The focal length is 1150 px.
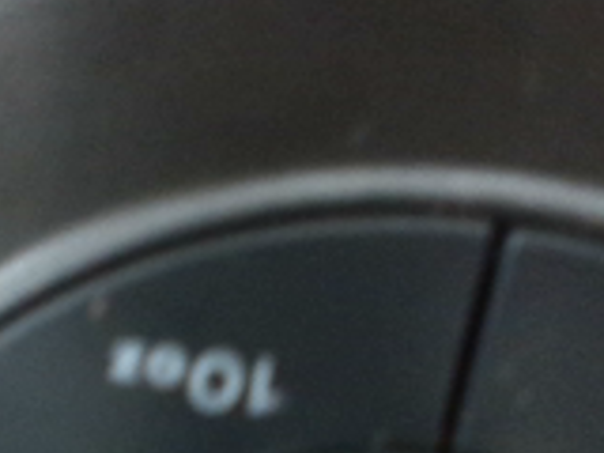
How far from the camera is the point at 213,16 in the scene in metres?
0.050

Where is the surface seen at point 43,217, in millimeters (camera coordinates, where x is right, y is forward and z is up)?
(-12, 53, 0)

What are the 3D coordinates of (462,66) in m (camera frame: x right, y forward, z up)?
(0.007, 0.052, 0.007)

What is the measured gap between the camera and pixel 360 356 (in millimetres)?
57

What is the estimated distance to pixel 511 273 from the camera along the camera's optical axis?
0.056m

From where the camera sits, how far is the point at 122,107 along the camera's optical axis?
5.2 centimetres

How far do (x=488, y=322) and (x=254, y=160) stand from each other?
14 millimetres

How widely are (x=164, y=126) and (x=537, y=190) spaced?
0.058ft

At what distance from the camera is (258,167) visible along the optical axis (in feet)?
0.175

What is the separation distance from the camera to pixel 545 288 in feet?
0.185

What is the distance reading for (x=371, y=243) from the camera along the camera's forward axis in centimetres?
5.5

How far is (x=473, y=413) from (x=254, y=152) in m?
0.018

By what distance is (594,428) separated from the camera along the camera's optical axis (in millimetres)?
60

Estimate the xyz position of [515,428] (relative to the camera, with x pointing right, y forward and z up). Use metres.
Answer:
(0.011, 0.059, -0.010)

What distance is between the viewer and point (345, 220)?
5.4 centimetres
